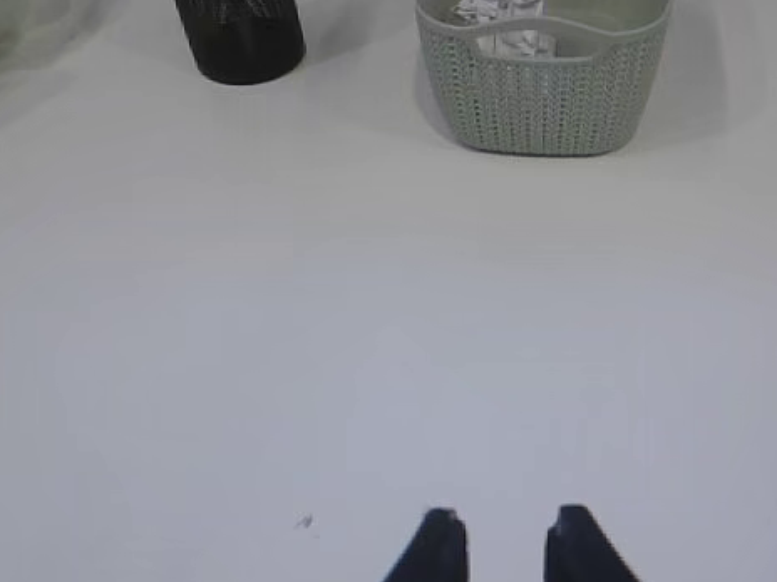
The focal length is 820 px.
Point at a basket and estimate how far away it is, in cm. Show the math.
Pixel: (548, 84)
Edge pixels: (427, 73), (655, 73)
Apparent size = 655 - 427 = 228 px
True size: about 13.6 cm
Depth = focal length * true size / apparent size = 820 * 13.6 / 228 = 48.9 cm
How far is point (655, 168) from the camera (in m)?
0.52
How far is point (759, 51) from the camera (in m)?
0.60
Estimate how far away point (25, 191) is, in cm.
51.4
